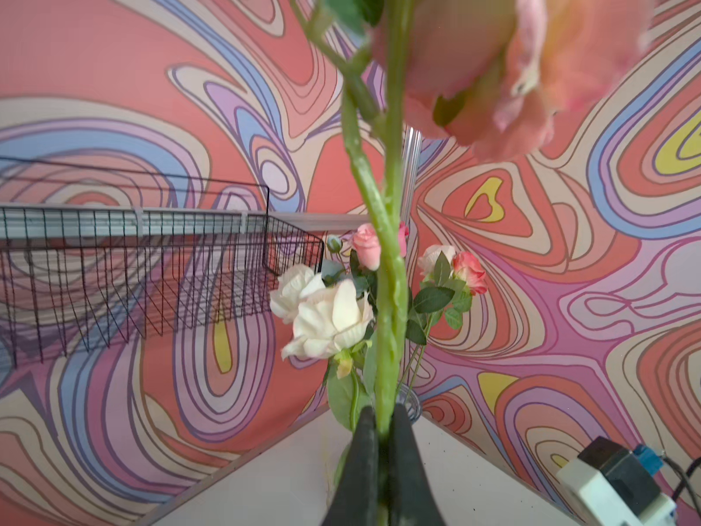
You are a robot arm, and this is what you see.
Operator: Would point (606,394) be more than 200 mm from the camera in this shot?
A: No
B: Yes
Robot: B
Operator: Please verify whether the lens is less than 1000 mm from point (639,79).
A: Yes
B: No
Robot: A
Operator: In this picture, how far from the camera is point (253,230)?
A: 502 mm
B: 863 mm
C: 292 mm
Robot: A
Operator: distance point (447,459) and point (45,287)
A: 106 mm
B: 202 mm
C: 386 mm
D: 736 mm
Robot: D
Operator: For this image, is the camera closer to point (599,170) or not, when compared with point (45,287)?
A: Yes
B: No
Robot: B
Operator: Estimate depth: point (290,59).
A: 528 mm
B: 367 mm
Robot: A
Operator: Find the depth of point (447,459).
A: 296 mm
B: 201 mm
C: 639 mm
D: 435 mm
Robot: C
